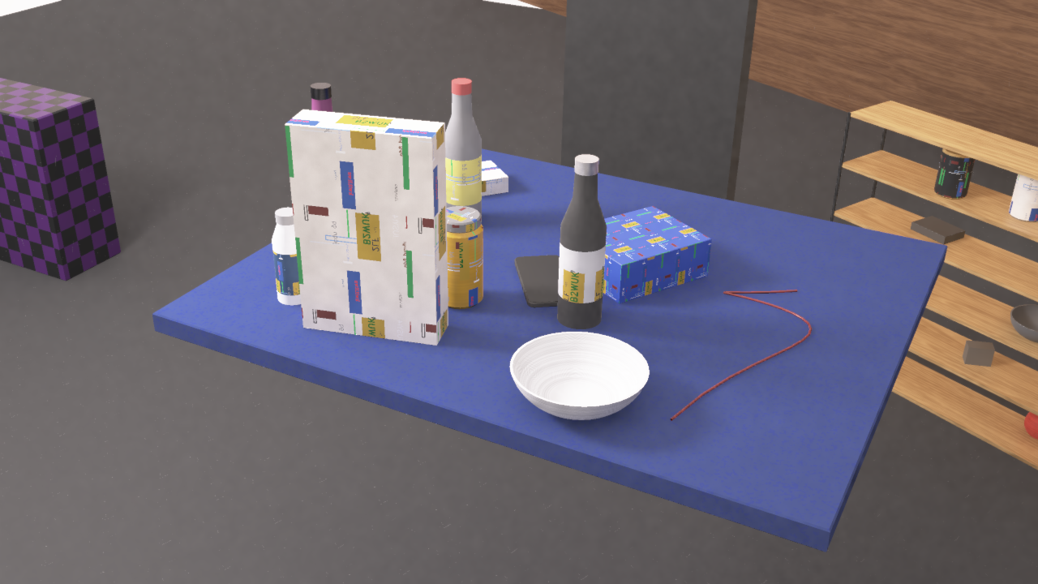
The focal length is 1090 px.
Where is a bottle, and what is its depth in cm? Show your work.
Pixel: (582, 251)
Opposite edges: (560, 240), (605, 242)
Size in pixels = √((605 - 560)² + (242 - 240)²) = 45 px
Actual size ≈ 5.7 cm
Depth = focal length × actual size / size in pixels = 1090 × 5.7 / 45 = 138.1 cm
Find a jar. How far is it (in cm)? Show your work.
Pixel: (465, 257)
Opposite edges: (465, 206), (465, 308)
Size in pixels = 308 - 206 = 102 px
Actual size ≈ 13.9 cm
Depth = focal length × actual size / size in pixels = 1090 × 13.9 / 102 = 148.5 cm
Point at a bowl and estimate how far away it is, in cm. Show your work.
Pixel: (579, 374)
Opposite edges: (512, 375), (648, 375)
Size in pixels = 648 - 512 = 136 px
Actual size ≈ 16.1 cm
Depth = focal length × actual size / size in pixels = 1090 × 16.1 / 136 = 129.0 cm
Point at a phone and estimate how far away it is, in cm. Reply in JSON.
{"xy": [539, 279], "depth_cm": 156.4}
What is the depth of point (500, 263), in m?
1.625
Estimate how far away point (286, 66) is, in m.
5.189
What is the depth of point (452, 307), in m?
1.493
